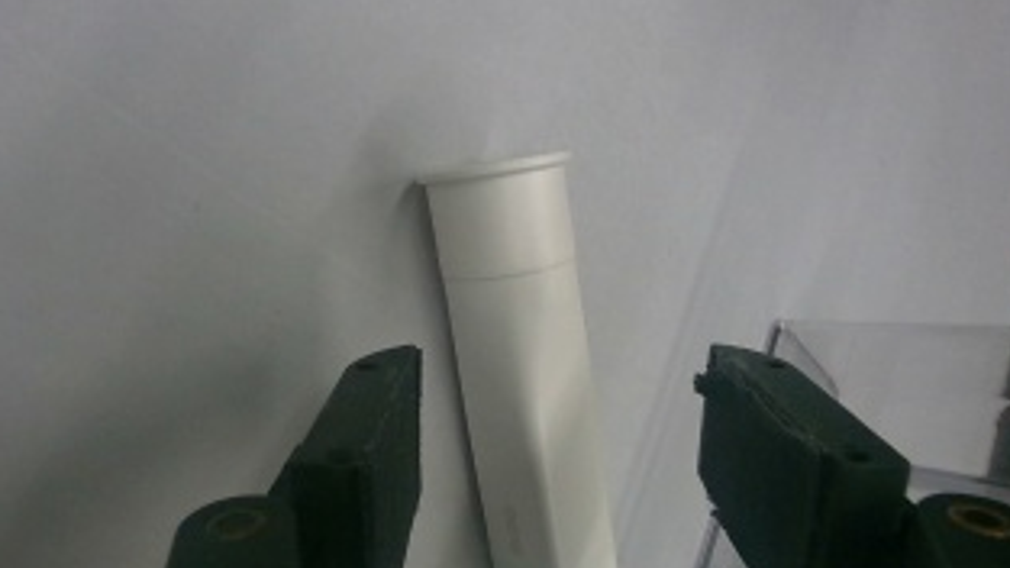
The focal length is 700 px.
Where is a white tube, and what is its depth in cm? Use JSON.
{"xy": [521, 375], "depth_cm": 12.1}
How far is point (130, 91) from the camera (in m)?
0.095
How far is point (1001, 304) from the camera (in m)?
0.371
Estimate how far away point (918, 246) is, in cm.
28.8
